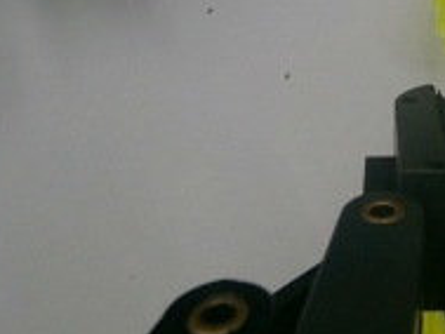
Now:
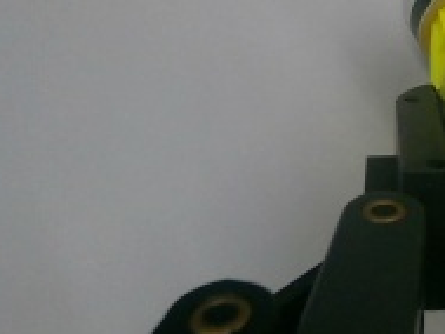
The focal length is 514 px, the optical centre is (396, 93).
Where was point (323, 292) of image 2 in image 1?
on the gripper
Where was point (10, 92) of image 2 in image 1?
out of view
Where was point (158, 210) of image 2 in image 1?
out of view
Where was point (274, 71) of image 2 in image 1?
out of view
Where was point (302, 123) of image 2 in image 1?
out of view
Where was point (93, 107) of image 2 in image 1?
out of view
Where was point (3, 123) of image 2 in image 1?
out of view
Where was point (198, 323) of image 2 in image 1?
on the gripper
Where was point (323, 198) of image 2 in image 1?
out of view
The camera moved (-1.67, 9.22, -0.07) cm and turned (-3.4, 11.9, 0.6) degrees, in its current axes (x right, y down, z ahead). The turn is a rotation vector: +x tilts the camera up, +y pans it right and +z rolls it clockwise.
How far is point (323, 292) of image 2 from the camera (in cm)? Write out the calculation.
In image 1: it moves with the camera, so can't triangulate
Estimated depth ≈ 5.7 cm
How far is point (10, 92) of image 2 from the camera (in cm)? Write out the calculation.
In image 1: out of view, so can't triangulate
Estimated depth ≈ 13.7 cm
